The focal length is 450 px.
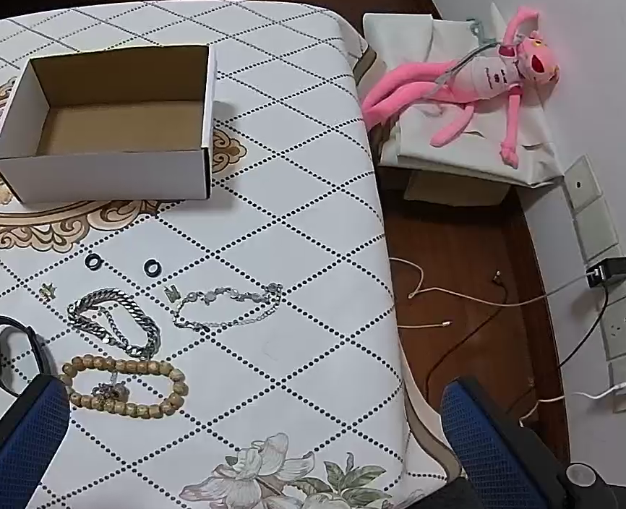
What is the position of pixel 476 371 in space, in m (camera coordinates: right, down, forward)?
(0.320, 0.223, 0.805)

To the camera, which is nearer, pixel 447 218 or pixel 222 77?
pixel 222 77

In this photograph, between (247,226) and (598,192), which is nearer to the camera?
(247,226)

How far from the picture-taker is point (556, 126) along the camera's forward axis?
2.432ft

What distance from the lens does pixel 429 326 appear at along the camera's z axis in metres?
0.825

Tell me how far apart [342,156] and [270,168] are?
69 mm

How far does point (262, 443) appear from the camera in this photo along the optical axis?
0.295 meters

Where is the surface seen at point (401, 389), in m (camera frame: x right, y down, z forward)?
(0.071, 0.104, 0.332)

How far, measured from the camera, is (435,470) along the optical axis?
1.087 feet

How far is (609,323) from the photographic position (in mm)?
627

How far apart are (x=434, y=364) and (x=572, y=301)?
0.292 meters

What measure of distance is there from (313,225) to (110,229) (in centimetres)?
16.9

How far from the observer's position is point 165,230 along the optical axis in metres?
0.348

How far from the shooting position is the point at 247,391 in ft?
1.013

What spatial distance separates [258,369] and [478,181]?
2.109ft

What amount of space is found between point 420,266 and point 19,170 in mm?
736

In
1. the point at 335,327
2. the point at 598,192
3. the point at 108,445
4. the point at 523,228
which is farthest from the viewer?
the point at 523,228

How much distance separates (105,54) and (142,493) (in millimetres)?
362

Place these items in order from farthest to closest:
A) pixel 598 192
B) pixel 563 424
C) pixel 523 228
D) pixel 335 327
pixel 523 228
pixel 563 424
pixel 598 192
pixel 335 327

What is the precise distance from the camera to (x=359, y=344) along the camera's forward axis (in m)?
0.337

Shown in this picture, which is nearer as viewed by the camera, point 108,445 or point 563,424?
point 108,445

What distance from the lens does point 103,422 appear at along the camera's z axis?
27.9 cm

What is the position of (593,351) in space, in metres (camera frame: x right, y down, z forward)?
(0.501, 0.168, 0.661)
